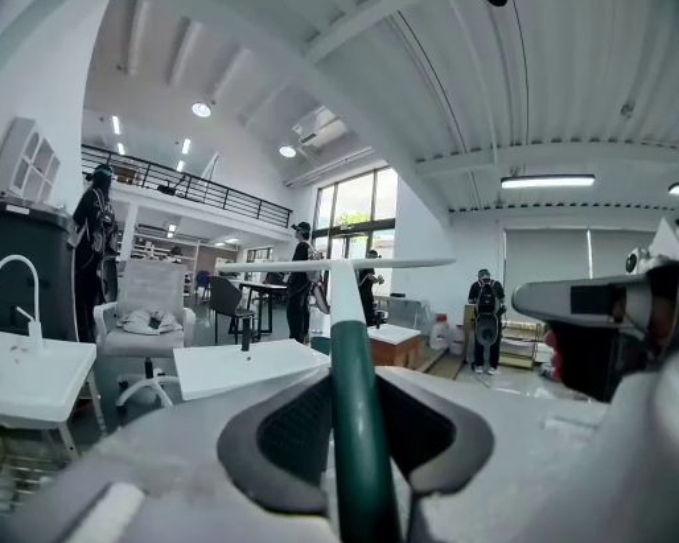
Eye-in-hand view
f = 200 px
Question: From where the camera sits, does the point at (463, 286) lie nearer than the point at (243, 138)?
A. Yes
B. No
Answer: A

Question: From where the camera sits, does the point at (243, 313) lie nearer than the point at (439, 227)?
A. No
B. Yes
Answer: B

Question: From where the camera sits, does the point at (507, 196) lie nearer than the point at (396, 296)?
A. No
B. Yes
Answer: B

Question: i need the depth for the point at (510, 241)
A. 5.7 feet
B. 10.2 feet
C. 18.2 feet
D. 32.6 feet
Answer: B

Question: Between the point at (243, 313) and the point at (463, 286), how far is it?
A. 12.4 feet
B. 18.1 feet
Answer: A

